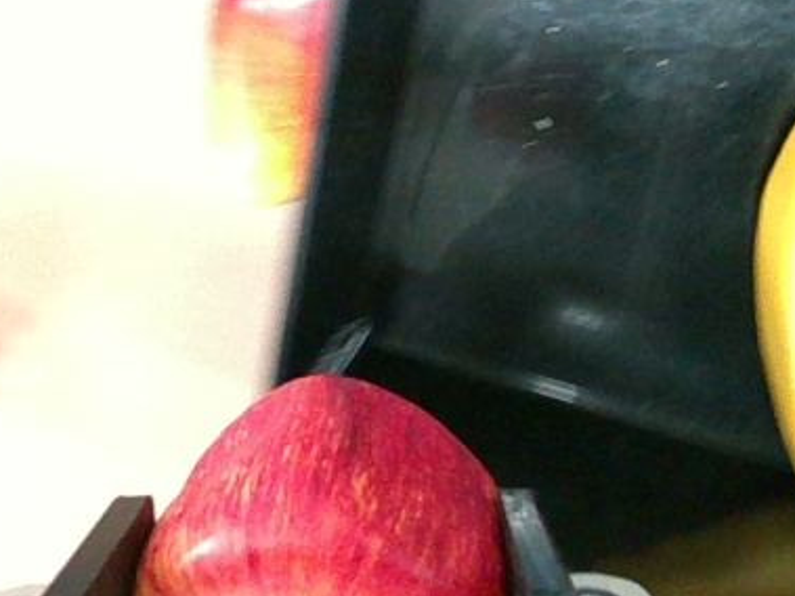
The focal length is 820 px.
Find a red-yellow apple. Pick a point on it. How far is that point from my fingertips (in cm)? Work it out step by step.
Where the fingertips would meet: at (326, 526), depth ≈ 16.4 cm
Red-yellow apple: at (321, 576), depth ≈ 12.4 cm
Ahead = object depth − fingertip depth = 12.4 − 16.4 = -4.0 cm
Right of the fingertips ≈ 0.2 cm
Down from the fingertips ≈ -0.8 cm
Distance = √(ahead² + right² + down²) = √((-4.0)² + 0.2² + (-0.8)²) = 4.1 cm
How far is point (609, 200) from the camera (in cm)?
32.4
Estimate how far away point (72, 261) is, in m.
0.395
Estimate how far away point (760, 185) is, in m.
0.309
